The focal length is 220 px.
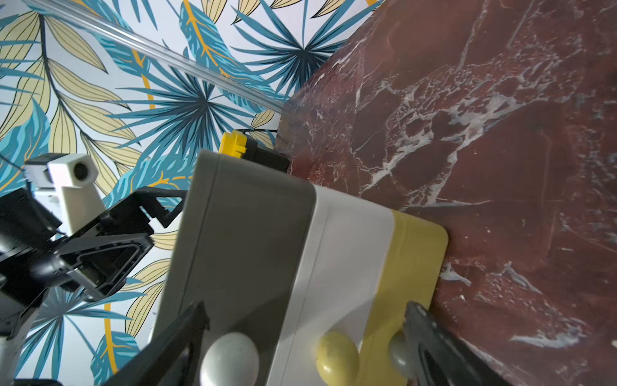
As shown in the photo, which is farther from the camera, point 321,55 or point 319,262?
point 321,55

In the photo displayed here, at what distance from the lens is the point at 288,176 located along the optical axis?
13.4 centimetres

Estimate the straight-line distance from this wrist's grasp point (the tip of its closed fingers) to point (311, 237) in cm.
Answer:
4.8

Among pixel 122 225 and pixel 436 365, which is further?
pixel 122 225

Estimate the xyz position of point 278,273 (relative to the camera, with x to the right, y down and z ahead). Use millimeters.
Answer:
(-15, 47, 132)

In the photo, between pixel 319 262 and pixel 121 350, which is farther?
pixel 121 350

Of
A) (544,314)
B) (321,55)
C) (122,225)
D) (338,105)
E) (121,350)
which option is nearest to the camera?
(544,314)

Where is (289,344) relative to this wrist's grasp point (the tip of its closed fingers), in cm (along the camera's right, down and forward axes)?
(-1.0, 4.2, 4.5)

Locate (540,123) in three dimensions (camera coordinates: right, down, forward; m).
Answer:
(0.179, -0.047, 0.163)

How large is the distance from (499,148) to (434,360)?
0.182m

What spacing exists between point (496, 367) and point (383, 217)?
0.409 ft

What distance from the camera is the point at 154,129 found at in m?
0.708

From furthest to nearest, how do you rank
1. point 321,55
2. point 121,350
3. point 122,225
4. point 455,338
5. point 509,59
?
point 121,350 > point 321,55 > point 122,225 > point 509,59 > point 455,338

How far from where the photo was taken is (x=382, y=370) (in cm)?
18.0

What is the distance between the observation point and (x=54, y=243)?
10.99 inches

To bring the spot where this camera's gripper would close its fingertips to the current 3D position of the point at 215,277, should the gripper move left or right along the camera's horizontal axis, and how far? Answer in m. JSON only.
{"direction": "left", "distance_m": 0.048}

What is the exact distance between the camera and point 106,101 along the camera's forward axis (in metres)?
0.653

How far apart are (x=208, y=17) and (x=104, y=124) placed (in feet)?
1.421

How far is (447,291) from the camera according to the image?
193 millimetres

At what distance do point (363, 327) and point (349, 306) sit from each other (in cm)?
2.5

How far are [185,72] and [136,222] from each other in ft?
2.057

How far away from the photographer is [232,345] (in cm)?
11.3

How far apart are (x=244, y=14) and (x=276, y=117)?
1.310 ft

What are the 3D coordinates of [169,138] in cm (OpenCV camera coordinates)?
(-44.9, -16.0, 72.6)

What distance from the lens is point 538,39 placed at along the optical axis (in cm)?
17.6

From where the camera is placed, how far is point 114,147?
2.171 ft

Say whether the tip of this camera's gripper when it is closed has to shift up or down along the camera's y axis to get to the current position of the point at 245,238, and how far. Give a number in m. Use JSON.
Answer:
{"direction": "up", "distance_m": 0.025}
